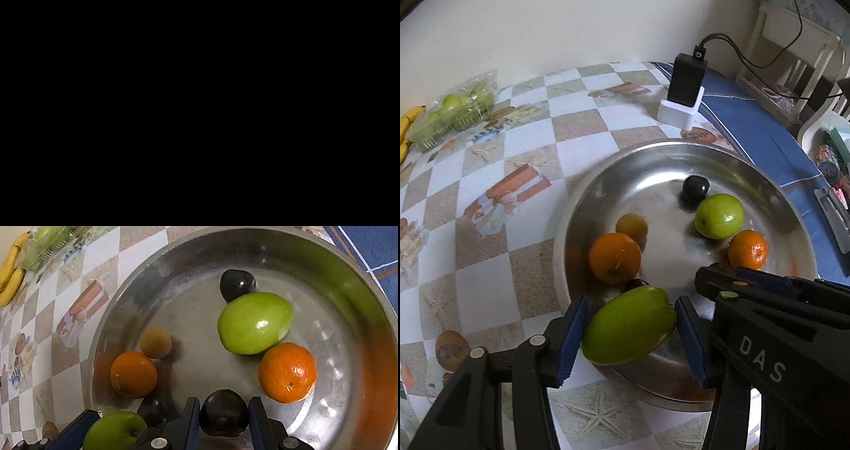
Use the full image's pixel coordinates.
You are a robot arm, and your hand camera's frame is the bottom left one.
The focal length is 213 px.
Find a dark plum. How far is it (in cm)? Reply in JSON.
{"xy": [237, 284], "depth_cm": 14.9}
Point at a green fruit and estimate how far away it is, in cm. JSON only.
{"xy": [255, 323], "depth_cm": 12.3}
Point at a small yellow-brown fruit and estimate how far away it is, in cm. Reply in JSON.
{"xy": [155, 341], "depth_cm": 15.5}
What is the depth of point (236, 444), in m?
0.141
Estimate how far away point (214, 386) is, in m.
0.155
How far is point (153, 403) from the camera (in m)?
0.145
